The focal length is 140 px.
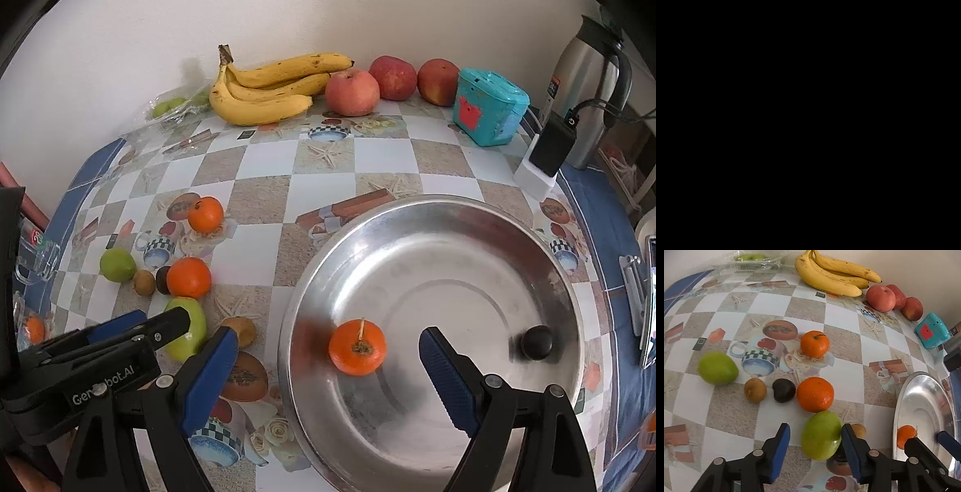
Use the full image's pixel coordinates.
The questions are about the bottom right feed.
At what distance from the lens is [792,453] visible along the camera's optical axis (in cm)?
13.0

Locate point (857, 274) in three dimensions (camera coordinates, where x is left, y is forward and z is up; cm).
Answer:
(-11.0, 27.4, 24.9)

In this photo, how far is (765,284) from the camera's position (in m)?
0.255

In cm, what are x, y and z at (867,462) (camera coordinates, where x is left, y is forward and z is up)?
(-3.3, 6.5, -5.3)

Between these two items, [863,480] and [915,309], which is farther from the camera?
[915,309]

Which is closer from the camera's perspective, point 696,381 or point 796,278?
point 696,381

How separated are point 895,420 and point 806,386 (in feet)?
0.374

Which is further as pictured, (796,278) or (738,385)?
(796,278)

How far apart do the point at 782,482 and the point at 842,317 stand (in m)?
0.270

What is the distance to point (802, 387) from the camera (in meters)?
0.138

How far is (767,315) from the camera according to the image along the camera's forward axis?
208 millimetres

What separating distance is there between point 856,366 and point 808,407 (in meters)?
0.104

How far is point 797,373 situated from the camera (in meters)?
0.175

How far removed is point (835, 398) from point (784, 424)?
83 millimetres

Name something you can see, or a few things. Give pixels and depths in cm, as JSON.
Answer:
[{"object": "kiwi", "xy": [859, 431], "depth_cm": 13.5}, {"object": "table", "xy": [776, 305], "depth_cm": 22.2}, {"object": "green mango", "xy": [821, 435], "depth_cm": 11.0}]

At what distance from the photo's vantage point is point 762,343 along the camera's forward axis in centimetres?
18.3

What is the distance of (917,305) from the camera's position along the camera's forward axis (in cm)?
29.2

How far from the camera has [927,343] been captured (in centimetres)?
28.1
